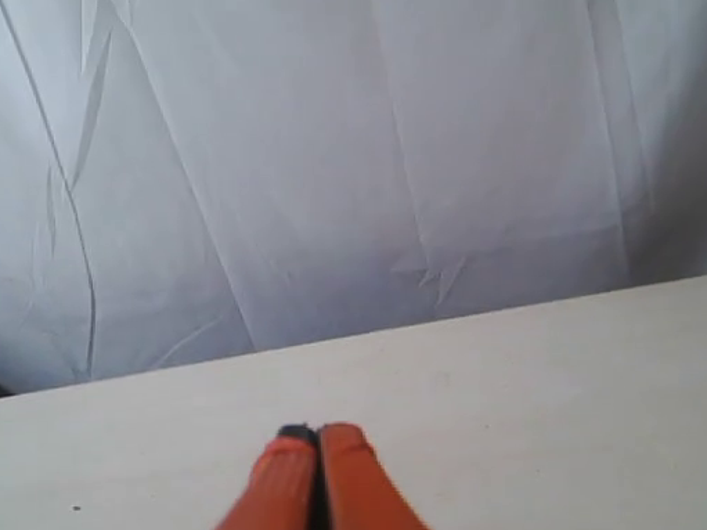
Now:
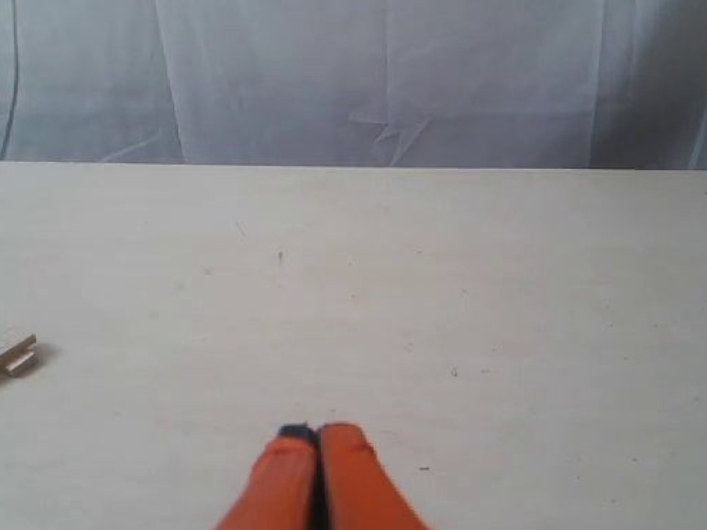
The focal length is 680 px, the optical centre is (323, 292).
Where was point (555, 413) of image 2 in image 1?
out of view
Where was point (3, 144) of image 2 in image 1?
[88, 352]
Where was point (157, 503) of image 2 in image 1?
out of view
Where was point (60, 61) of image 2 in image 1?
[127, 273]
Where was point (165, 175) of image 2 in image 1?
[239, 370]
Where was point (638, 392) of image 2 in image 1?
out of view
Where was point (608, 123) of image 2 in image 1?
[637, 230]
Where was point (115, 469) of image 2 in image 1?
out of view
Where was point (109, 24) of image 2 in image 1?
[165, 236]
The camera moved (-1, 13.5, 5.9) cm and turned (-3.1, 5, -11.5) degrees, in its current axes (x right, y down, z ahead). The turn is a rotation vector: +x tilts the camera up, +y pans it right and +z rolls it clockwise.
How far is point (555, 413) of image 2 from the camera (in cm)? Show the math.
Match in image 1: out of view, so can't triangulate
Depth ≈ 38.3 cm
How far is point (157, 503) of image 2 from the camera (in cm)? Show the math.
Match in image 1: out of view, so can't triangulate
Depth ≈ 33.6 cm
